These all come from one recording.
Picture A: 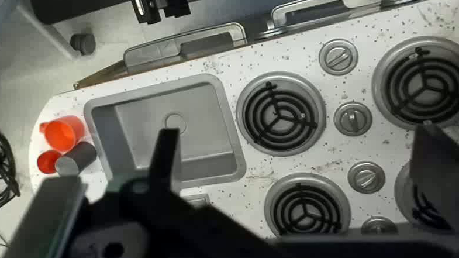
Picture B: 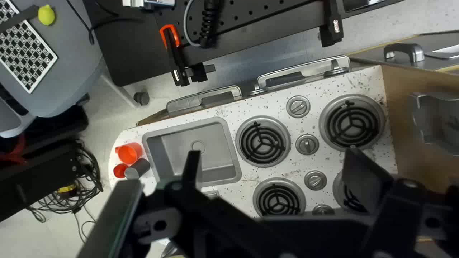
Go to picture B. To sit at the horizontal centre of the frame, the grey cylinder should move right.
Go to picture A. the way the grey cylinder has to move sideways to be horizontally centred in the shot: right.
